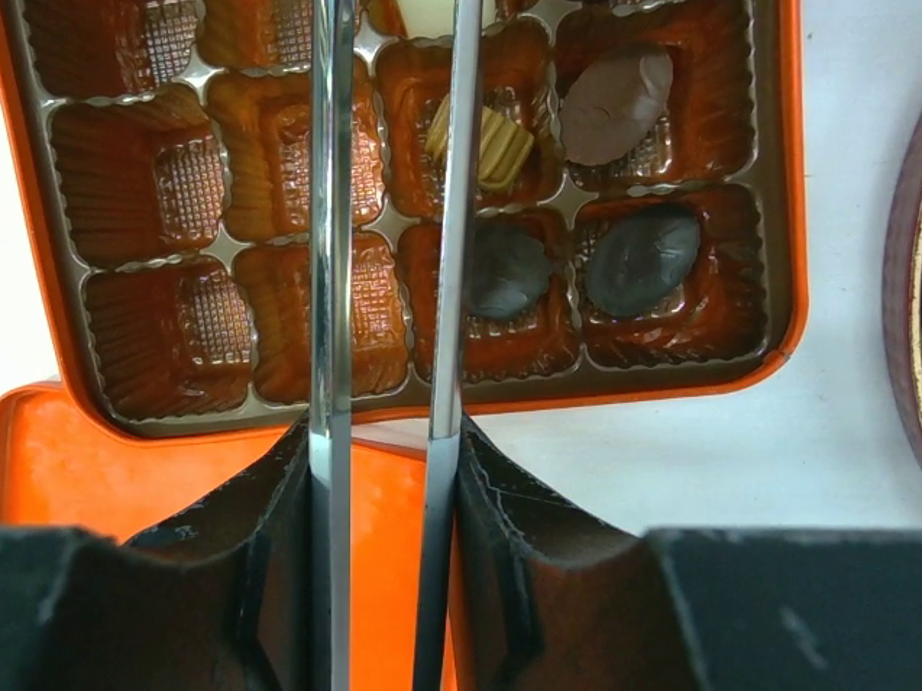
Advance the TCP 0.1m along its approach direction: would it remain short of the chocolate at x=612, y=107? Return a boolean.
False
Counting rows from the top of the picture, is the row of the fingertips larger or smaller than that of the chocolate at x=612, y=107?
The row number is larger for the fingertips.
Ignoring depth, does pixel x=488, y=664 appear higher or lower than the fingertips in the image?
In the image, pixel x=488, y=664 appears lower than the fingertips.
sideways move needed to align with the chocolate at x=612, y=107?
It's 0.060m right.
